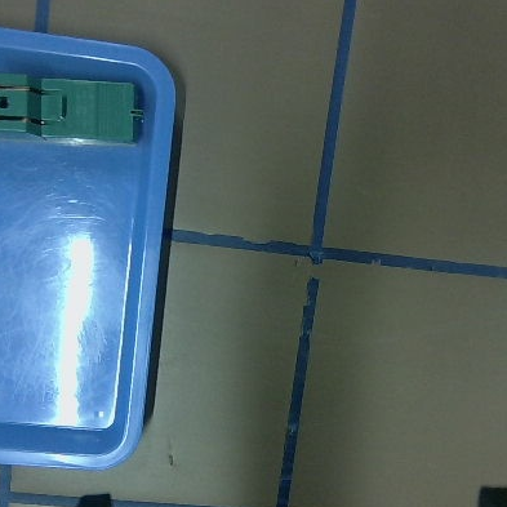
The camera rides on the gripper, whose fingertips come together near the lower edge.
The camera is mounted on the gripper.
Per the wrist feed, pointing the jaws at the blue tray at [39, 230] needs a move up.
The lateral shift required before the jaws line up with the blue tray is 7.1 inches to the left.
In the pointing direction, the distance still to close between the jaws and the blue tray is 13.0 inches.
